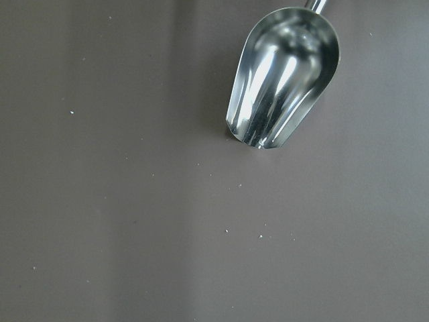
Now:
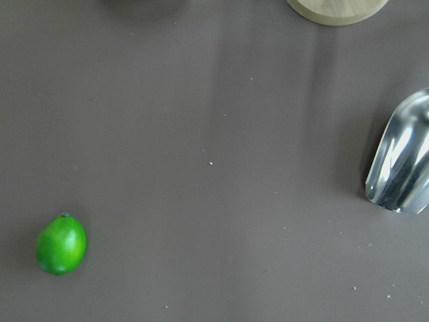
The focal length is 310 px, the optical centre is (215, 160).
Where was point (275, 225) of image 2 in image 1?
[143, 173]
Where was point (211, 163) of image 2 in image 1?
[72, 112]
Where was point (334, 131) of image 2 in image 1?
[199, 70]
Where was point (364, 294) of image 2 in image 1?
[237, 235]
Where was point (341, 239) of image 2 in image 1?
[211, 182]
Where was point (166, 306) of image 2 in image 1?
[35, 266]
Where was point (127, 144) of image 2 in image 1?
out of view
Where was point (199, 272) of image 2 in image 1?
[67, 227]
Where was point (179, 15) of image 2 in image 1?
out of view
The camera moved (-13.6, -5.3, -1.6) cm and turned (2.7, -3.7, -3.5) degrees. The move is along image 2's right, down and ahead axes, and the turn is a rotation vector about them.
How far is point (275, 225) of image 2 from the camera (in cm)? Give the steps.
Match in image 1: (143, 173)
Lens distortion: small
With the camera's turn undone = (143, 173) rotated by (-2.7, 3.7, 3.5) degrees = (163, 184)
Disparity in x = 163 - 275 = -112 px
Pixels from centre = 163 - 215 = -52 px
Depth = (focal length * move right - pixels from centre * move ahead) / disparity = (310 * (-13.6) - (-52) * (-1.6)) / (-112) = (-4216 - 83.2) / (-112) = -4299.2 / (-112) = 38.4 cm
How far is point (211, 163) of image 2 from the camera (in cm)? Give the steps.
Match in image 1: (72, 112)
Lens distortion: small
With the camera's turn undone = (72, 112) rotated by (-2.7, 3.7, 3.5) degrees = (99, 120)
Disparity in x = 99 - 211 = -112 px
Pixels from centre = 99 - 215 = -116 px
Depth = (focal length * move right - pixels from centre * move ahead) / disparity = (310 * (-13.6) - (-116) * (-1.6)) / (-112) = (-4216 - 185.6) / (-112) = -4401.6 / (-112) = 39.3 cm
